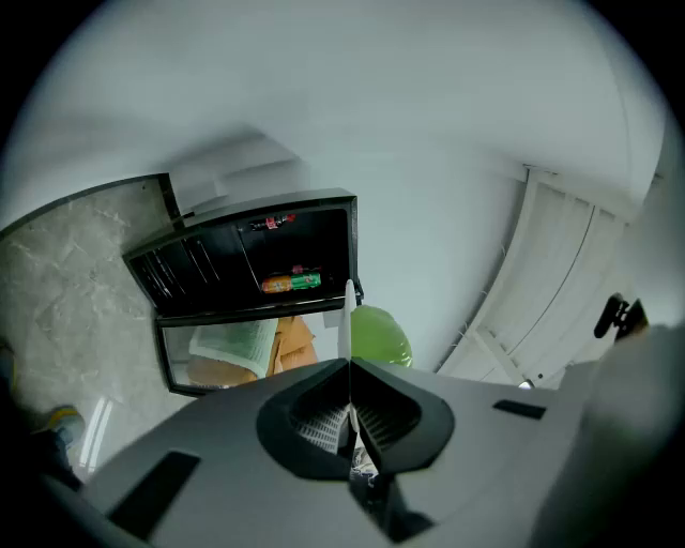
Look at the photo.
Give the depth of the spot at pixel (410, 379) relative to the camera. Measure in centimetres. Around 6.5 cm.
